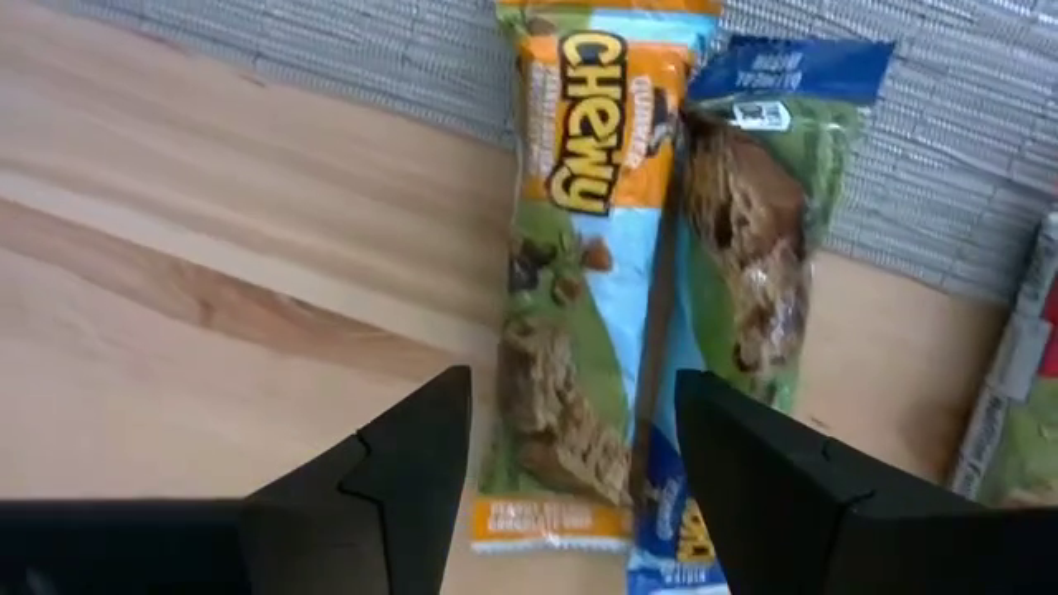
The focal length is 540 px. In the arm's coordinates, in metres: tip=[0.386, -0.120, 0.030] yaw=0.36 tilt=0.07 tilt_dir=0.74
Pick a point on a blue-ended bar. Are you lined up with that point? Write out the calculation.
Blue-ended bar: at (752, 248)
Going straight down, the gripper lands at: (578, 382)
Offset right in the picture ~ 0.034 m
Offset up in the picture ~ 0.029 m
Picture right, in the arm's axes = (cos(yaw), sin(yaw)) = (cos(0.36), sin(0.36)) = (0.936, 0.352)
Picture up, in the arm's axes = (-sin(yaw), cos(yaw)) = (-0.352, 0.936)
Move = offset right * picture right + offset up * picture up = 0.034 * (0.936, 0.352) + 0.029 * (-0.352, 0.936) = (0.022, 0.039) m
New position = tip + move = (0.386, -0.120) + (0.022, 0.039) = (0.408, -0.081) m
Length of the move = sqrt(0.022**2 + 0.039**2) = 0.045 m
Lined up (within 0.02 m)? 0.045 >= 0.02, so no
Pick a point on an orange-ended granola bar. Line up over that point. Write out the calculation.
Orange-ended granola bar: at (572, 283)
Going straight down, the gripper lands at: (578, 382)
Offset right in the picture ~ -0.001 m
Offset up in the picture ~ 0.022 m
Picture right, in the arm's axes = (cos(yaw), sin(yaw)) = (cos(0.36), sin(0.36)) = (0.936, 0.352)
Picture up, in the arm's axes = (-sin(yaw), cos(yaw)) = (-0.352, 0.936)
Move = offset right * picture right + offset up * picture up = -0.001 * (0.936, 0.352) + 0.022 * (-0.352, 0.936) = (-0.009, 0.020) m
New position = tip + move = (0.386, -0.120) + (-0.009, 0.020) = (0.377, -0.100) m
Length of the move = sqrt((-0.009)**2 + 0.020**2) = 0.022 m
Lined up before moving (within 0.02 m)? 0.022 >= 0.02, so no
